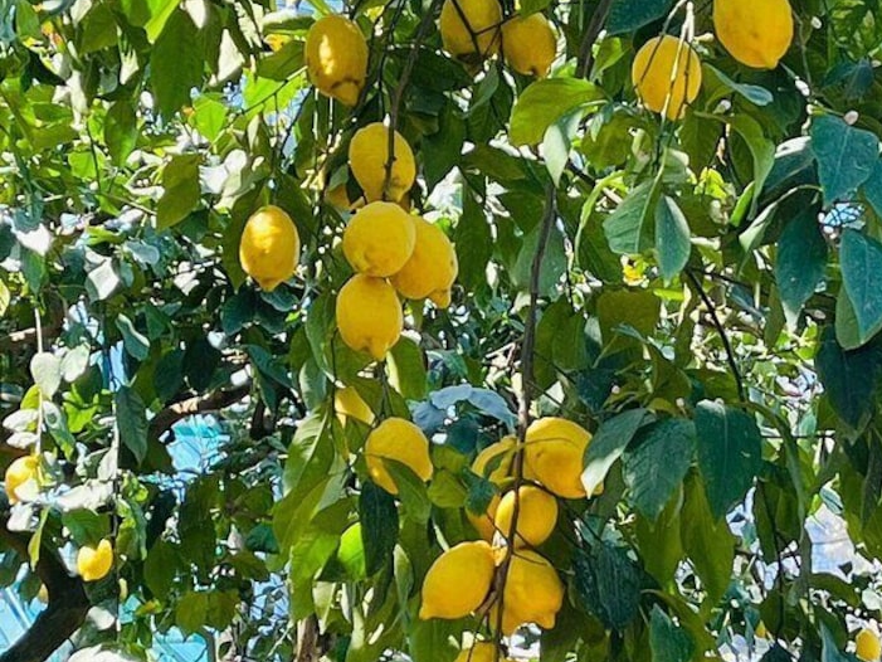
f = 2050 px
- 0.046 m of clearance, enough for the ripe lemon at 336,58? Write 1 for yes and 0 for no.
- 0
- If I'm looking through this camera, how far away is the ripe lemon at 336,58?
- 2.04 m
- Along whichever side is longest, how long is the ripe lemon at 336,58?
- 0.09 m
